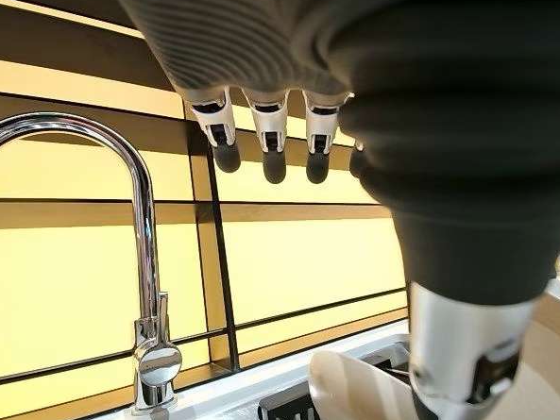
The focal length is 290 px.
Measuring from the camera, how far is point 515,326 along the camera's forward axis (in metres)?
0.07

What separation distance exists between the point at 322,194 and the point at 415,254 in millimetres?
759

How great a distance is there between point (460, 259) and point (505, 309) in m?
0.02

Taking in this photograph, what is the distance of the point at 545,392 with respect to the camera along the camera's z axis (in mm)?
169

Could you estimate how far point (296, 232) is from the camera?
0.77 m

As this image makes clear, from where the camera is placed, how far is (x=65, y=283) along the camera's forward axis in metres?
0.48

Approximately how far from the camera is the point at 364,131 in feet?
0.21

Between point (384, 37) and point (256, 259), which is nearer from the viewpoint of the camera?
point (384, 37)

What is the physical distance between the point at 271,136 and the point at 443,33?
0.13 m

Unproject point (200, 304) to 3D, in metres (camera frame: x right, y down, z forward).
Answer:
(-0.154, 0.184, 0.569)

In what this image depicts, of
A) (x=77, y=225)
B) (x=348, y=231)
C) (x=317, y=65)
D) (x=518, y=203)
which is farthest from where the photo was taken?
(x=348, y=231)

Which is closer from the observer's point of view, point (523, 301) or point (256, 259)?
point (523, 301)

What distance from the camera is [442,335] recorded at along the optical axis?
7.4cm

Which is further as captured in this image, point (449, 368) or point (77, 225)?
point (77, 225)

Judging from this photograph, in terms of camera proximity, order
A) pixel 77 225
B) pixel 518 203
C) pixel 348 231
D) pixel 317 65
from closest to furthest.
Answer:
1. pixel 518 203
2. pixel 317 65
3. pixel 77 225
4. pixel 348 231

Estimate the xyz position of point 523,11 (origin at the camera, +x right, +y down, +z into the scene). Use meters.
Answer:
(0.036, -0.029, 0.044)

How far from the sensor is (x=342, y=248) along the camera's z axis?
2.701ft

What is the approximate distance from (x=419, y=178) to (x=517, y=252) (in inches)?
0.98

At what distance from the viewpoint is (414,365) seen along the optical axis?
3.33 inches

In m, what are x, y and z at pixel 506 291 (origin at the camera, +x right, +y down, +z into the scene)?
(0.050, 0.018, 0.063)

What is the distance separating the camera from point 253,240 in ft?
2.33

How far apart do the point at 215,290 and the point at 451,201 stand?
1.835 feet
